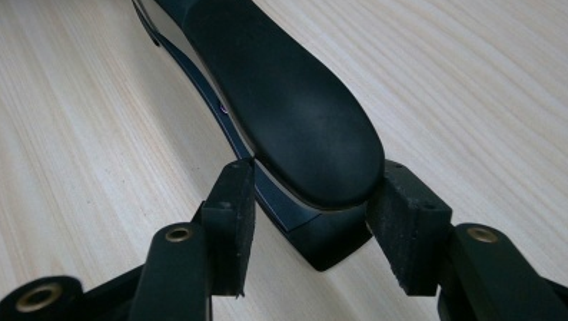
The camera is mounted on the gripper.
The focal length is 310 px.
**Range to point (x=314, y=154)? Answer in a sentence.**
I'd say 8.5cm.

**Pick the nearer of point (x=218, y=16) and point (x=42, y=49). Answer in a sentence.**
Point (x=218, y=16) is closer to the camera.

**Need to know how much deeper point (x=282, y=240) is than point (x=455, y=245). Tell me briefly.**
Around 10.7cm, I think.

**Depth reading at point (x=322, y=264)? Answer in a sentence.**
The depth is 16.6cm.

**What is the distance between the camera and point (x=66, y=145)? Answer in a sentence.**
Its depth is about 20.6cm.

